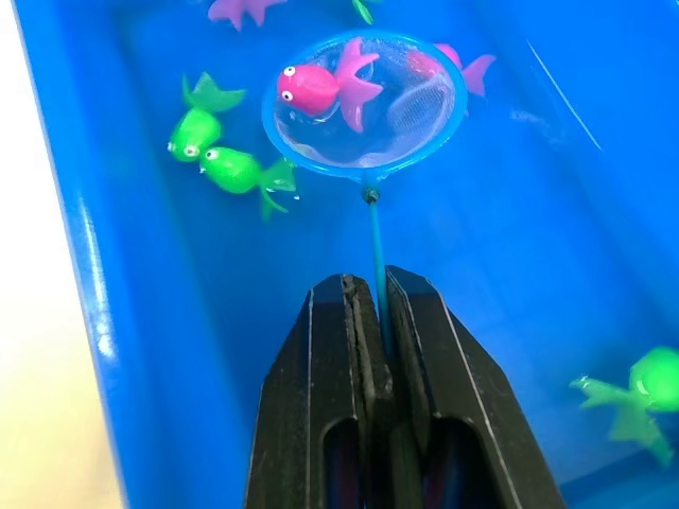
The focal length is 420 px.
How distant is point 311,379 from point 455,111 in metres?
0.116

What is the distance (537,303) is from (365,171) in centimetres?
8.3

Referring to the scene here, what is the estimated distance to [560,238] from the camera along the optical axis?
0.537 ft

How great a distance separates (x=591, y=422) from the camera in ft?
0.459

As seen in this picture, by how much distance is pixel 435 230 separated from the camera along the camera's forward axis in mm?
166

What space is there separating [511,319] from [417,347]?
0.347ft

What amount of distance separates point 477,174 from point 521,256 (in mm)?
38

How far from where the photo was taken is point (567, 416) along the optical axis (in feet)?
0.465

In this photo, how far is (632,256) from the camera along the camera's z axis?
159mm

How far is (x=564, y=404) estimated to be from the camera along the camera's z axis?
0.470 feet

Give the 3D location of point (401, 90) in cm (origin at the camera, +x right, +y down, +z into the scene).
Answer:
(2.3, -6.0, 15.3)

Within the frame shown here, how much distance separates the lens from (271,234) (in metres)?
0.162

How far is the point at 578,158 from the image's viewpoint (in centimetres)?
17.1

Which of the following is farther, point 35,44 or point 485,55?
point 485,55

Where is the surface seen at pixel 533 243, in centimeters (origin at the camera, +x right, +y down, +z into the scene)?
(7.7, -0.3, 16.4)

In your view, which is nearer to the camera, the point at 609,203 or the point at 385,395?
the point at 385,395

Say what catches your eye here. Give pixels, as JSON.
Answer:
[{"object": "net", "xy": [364, 102]}]

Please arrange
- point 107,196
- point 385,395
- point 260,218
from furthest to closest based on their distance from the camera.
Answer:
point 260,218
point 107,196
point 385,395
